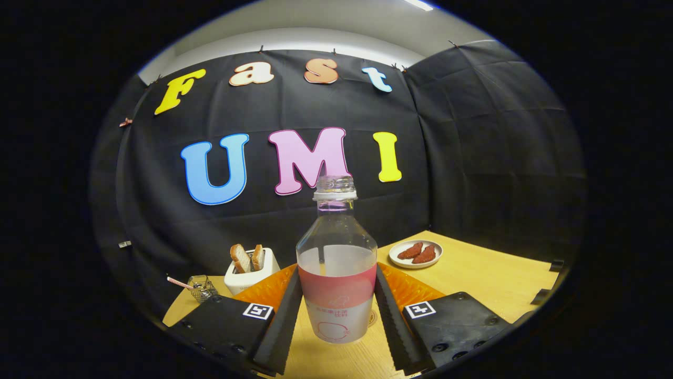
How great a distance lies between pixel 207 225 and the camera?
1.736 feet

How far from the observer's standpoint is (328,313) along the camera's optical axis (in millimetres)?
104

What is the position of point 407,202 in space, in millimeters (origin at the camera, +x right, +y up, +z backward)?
(394, -41, -981)

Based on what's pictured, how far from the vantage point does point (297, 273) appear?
12.1cm

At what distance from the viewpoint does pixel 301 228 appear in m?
0.708

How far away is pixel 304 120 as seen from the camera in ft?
2.334

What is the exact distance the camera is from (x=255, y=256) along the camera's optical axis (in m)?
0.353

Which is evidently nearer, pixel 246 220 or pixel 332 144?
pixel 246 220

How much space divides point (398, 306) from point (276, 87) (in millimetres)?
966

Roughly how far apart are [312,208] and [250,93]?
70.3cm

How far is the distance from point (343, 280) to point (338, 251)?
0.076 feet

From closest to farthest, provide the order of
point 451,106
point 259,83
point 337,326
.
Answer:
point 337,326 → point 259,83 → point 451,106

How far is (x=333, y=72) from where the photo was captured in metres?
0.777

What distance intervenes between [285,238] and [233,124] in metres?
0.609

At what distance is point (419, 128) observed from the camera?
1.067m

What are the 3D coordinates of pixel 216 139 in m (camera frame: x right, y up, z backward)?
(-0.523, 0.274, -0.544)

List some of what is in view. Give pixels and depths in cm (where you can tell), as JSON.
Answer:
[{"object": "plate", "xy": [416, 254], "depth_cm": 58.2}, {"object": "white toaster", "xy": [251, 276], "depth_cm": 29.0}, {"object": "small wooden table", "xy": [488, 273]}]

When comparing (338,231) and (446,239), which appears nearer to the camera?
(338,231)
